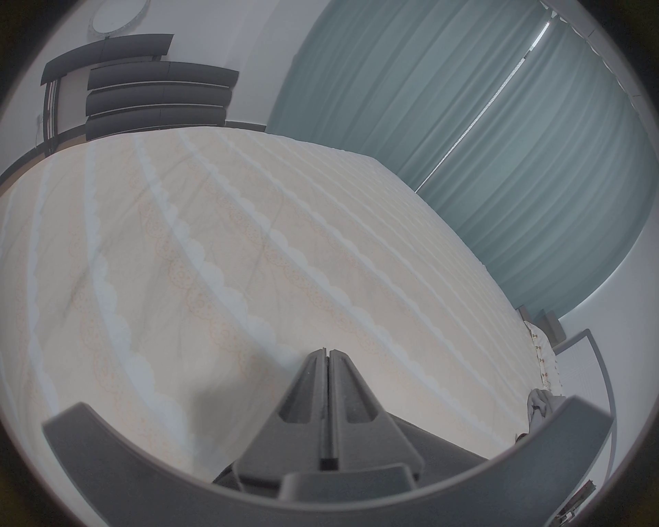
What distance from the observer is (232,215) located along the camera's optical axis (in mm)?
166

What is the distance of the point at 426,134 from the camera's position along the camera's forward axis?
944mm

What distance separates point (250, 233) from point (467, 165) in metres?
1.364

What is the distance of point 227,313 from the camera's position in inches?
4.37

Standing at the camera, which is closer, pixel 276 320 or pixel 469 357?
pixel 276 320

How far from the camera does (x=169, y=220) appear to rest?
12.5cm

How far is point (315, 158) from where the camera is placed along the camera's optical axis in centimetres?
40.8

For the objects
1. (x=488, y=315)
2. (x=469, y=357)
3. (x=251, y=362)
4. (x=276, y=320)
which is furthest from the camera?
(x=488, y=315)

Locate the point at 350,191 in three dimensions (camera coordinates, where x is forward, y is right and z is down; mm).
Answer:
(365, 45, -155)

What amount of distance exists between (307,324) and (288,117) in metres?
2.088

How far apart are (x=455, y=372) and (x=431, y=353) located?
59mm

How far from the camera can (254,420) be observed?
7.8cm

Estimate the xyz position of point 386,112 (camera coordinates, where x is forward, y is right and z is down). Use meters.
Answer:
(1.016, 0.419, -1.100)

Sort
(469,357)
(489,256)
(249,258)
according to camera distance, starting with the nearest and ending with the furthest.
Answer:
(249,258) < (469,357) < (489,256)

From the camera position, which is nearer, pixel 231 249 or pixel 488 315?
pixel 231 249

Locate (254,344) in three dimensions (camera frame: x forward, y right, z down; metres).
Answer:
(0.108, -0.050, 0.054)

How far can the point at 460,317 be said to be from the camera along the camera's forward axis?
0.907ft

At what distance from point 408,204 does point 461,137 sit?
33.66 inches

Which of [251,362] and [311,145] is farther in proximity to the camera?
[311,145]

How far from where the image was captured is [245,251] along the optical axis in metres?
0.149

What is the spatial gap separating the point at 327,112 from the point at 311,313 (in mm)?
1745

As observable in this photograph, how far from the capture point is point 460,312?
0.938 ft

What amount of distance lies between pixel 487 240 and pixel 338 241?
135.8cm
